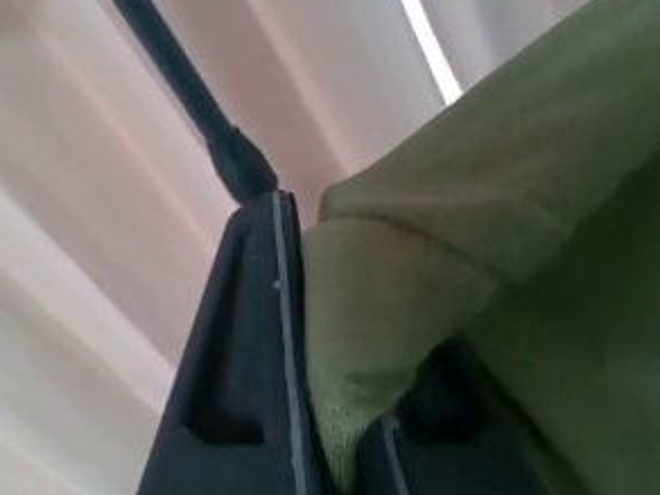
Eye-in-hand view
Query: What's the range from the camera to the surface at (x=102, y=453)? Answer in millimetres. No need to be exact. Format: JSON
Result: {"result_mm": 976}
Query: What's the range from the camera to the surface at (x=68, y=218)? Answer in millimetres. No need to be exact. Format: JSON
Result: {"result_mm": 696}
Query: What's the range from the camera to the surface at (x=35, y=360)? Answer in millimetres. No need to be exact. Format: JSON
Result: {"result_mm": 861}
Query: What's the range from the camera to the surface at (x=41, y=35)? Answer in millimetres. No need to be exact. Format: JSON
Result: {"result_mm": 621}
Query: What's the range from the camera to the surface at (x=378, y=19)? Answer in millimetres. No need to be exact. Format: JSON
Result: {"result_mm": 651}
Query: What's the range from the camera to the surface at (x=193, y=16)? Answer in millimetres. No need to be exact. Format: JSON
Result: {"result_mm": 634}
